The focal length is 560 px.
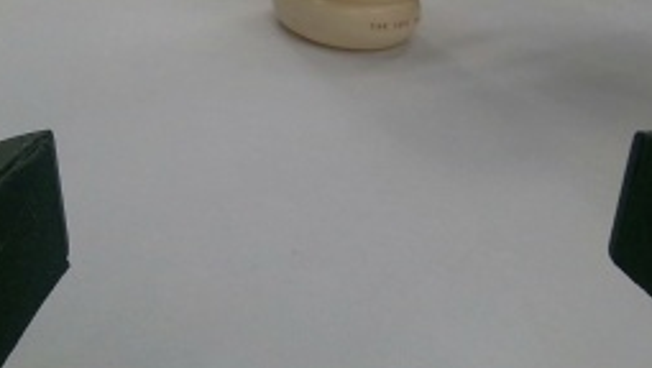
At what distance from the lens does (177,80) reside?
29.1cm

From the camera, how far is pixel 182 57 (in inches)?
12.30

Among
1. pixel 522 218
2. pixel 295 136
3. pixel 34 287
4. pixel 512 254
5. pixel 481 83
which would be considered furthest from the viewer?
pixel 481 83

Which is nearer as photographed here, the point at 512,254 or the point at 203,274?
the point at 203,274

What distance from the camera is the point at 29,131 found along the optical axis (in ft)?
0.76

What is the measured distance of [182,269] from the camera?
0.19 metres

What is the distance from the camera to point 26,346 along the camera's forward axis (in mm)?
154

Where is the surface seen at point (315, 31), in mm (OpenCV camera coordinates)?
(-7, -97, 347)

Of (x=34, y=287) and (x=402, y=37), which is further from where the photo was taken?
(x=402, y=37)

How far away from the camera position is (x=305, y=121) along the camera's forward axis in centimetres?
27.9

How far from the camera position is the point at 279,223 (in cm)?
21.5

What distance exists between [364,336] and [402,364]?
0.046 feet

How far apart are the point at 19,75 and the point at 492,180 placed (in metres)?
0.24

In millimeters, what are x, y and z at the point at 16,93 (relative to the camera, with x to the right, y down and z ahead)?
(-151, -44, 254)

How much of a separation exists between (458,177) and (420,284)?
0.07 m

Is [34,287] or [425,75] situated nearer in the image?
[34,287]

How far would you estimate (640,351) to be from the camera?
0.20 metres

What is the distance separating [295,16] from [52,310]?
0.802 feet

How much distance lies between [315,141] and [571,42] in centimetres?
27.0

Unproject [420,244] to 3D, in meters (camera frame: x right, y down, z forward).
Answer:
(0.036, 0.023, 0.220)

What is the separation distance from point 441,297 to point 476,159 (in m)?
0.10

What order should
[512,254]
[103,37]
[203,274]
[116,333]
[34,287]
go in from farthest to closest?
[103,37], [512,254], [203,274], [116,333], [34,287]

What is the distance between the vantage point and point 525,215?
0.24 meters
